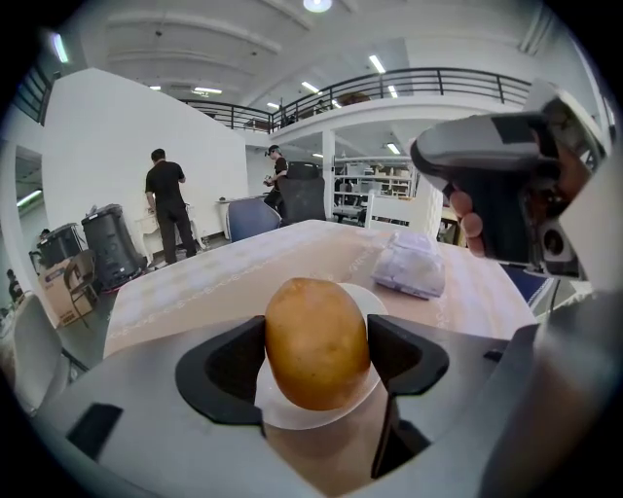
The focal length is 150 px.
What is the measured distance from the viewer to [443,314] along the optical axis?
14.4 centimetres

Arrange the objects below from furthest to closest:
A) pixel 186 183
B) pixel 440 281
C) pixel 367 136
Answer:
pixel 367 136
pixel 186 183
pixel 440 281

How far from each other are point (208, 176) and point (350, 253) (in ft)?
9.52

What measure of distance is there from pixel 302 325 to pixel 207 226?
2929 mm

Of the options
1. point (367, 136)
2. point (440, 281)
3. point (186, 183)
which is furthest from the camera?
point (367, 136)

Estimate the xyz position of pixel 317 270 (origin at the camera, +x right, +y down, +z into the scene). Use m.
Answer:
(0.007, 0.042, 0.259)

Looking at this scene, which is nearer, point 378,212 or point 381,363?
point 381,363

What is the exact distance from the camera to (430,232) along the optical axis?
0.961 feet

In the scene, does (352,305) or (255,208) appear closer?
(352,305)

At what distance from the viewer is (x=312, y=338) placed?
0.197 feet

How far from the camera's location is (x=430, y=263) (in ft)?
0.54

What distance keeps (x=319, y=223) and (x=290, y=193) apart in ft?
2.75

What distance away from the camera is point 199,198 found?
205.9 cm

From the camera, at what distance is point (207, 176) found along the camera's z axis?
209.2 cm

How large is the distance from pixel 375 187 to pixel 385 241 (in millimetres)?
3246

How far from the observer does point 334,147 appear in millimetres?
3230

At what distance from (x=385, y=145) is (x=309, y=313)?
5180 millimetres

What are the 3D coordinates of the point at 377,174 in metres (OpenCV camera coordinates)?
(1.414, -1.633, 2.946)

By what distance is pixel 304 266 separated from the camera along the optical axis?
0.896 feet

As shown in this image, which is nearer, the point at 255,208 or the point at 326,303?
the point at 326,303

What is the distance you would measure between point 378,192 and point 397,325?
367.0 centimetres

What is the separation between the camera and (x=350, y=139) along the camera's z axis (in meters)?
3.92

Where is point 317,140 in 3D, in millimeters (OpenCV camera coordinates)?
(118, -3263, 3902)
